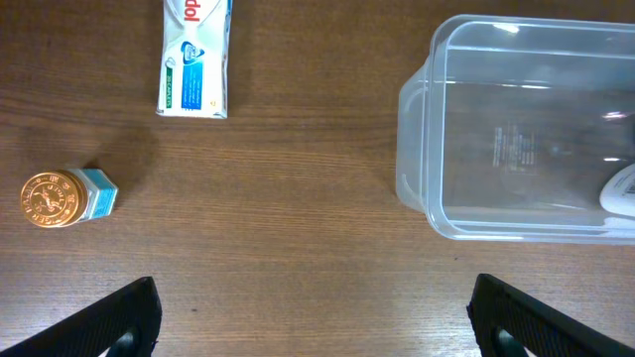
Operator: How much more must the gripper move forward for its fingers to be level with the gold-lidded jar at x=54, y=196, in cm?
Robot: 12
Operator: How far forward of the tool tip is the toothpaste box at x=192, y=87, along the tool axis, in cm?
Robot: 17
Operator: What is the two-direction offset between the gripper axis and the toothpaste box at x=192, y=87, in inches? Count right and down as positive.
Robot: -4, -1
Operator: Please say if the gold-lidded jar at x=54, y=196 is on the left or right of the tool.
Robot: left
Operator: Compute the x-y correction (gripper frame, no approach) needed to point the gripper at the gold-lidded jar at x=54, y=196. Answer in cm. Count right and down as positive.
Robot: -18, 3
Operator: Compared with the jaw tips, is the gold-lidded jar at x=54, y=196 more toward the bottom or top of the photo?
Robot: top
